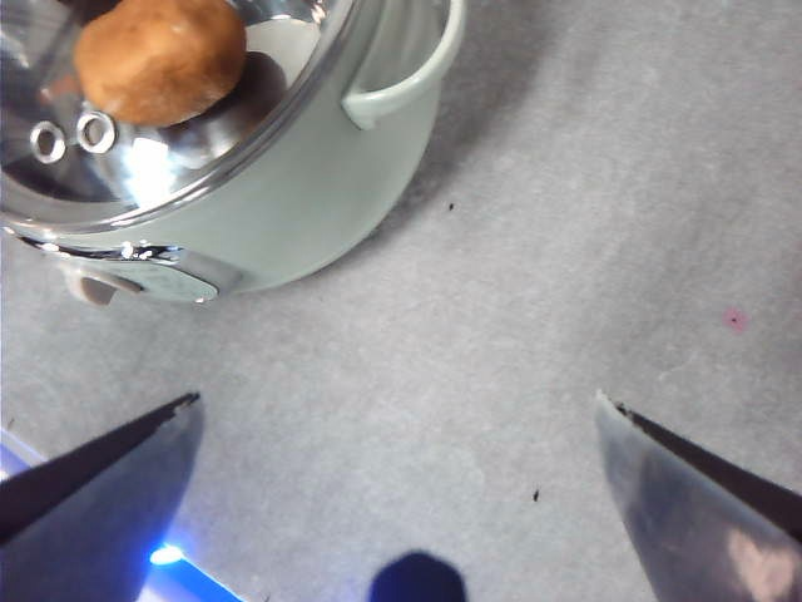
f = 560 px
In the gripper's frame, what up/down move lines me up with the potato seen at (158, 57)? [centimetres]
Up: 8.2 cm

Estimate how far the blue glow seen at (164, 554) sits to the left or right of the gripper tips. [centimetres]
Left: 2.3 cm

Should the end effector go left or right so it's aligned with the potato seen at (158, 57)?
Left

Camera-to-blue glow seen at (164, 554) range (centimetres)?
Approximately 5.2 cm

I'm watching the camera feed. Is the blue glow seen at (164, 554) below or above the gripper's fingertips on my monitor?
Below

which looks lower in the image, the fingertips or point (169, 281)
The fingertips

